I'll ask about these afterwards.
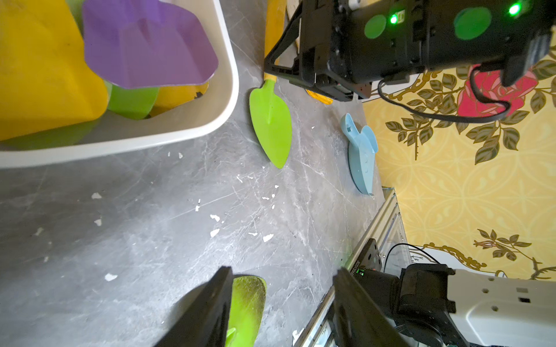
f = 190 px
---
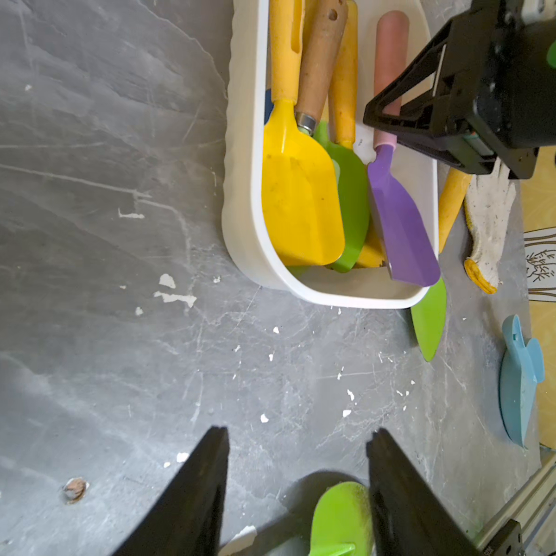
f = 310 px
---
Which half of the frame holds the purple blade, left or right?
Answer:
Right.
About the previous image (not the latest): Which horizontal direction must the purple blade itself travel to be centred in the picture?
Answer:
Right.
